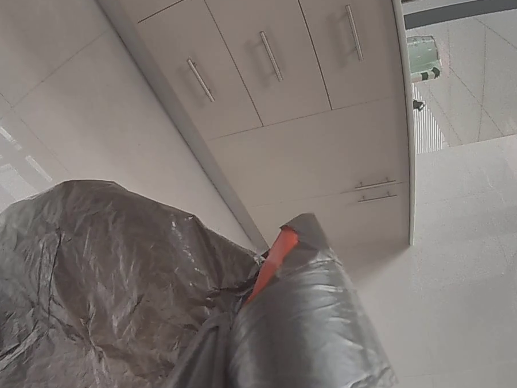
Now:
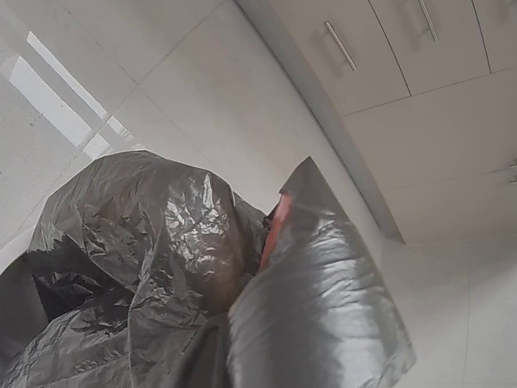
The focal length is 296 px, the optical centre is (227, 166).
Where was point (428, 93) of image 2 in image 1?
[278, 124]
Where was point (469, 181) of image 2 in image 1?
[321, 200]
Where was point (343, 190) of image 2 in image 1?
[210, 206]
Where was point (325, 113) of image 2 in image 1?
[194, 136]
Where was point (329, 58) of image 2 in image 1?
[193, 90]
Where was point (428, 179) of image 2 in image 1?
[285, 197]
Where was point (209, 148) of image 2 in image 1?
[73, 164]
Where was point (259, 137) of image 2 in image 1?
[123, 156]
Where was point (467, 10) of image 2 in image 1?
[310, 57]
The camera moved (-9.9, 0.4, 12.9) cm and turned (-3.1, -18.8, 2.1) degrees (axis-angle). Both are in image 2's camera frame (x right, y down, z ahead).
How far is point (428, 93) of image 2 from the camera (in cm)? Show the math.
Match in image 1: (278, 124)
Lens distortion: too large to triangulate
Estimated depth ≈ 69.9 cm
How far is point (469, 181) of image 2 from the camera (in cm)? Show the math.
Match in image 1: (321, 200)
Lens distortion: too large to triangulate
Estimated depth ≈ 83.4 cm
